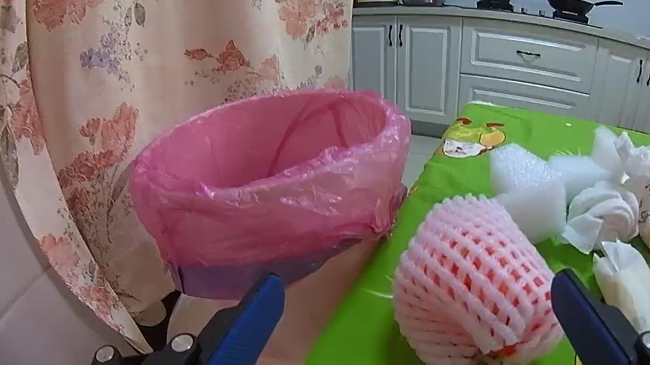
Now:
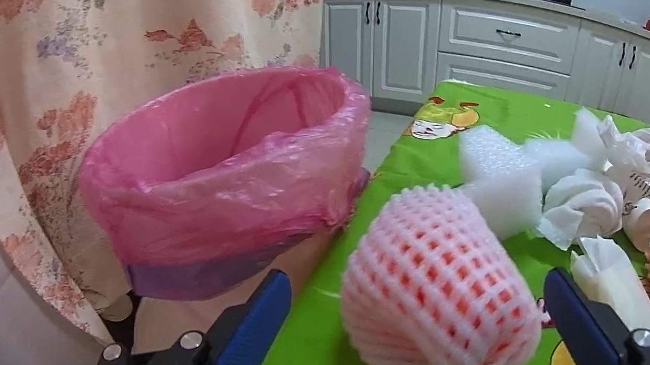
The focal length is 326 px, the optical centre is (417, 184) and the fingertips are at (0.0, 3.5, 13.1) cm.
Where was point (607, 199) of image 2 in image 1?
[624, 207]
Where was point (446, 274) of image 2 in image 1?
[489, 262]
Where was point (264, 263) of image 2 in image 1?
[316, 265]
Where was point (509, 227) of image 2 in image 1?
[537, 234]
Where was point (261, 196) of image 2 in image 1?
[322, 202]
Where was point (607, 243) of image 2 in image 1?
[625, 247]
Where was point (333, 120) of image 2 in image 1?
[381, 138]
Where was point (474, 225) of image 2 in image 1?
[508, 227]
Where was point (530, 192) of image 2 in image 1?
[555, 202]
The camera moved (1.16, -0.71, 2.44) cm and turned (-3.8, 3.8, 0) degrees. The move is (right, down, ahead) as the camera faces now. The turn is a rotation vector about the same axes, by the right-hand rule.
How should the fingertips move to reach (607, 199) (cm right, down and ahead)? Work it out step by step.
Same point in image 1: (624, 207)
Lens distortion: too large to triangulate
Depth by eye ≈ 19.7 cm
Right of the camera ≈ 13.0 cm
Down from the camera ≈ 1.1 cm
From the fingertips = (right, down, depth) - fingertips = (13.0, 1.1, 19.7) - (0.0, 3.5, 13.1) = (13.0, -2.4, 6.6) cm
Would closing now pinch that exact spot? no
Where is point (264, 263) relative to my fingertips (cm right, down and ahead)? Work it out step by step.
Same point in image 1: (316, 265)
Lens distortion: too large to triangulate
Depth by eye ≈ 16.8 cm
Right of the camera ≈ -8.8 cm
Down from the camera ≈ 4.6 cm
From the fingertips = (right, down, depth) - fingertips = (-8.8, 4.6, 16.8) - (0.0, 3.5, 13.1) = (-8.8, 1.1, 3.7) cm
Would closing now pinch that exact spot? no
